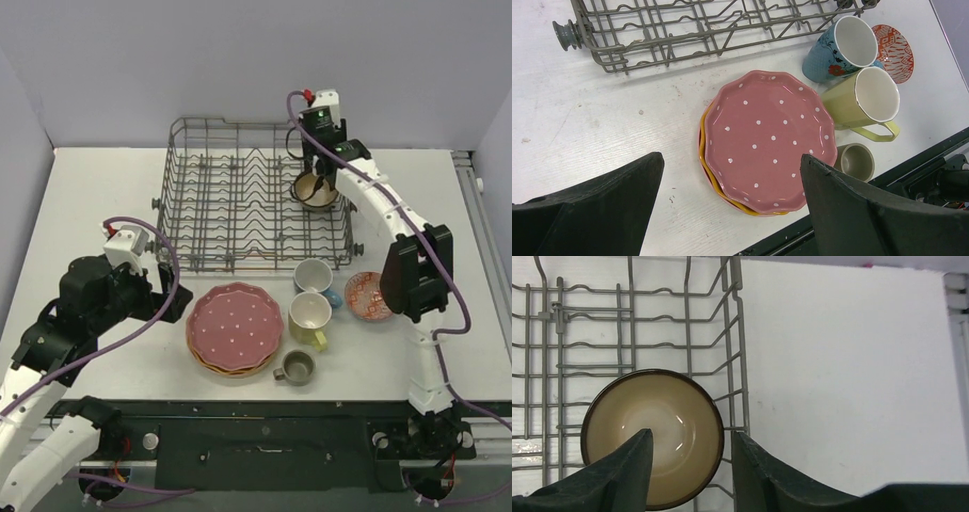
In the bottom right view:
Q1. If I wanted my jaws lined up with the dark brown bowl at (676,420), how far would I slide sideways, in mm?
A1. 17 to the left

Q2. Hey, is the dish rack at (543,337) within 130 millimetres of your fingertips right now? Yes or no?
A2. No.

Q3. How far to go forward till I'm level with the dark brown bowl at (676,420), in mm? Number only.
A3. 90

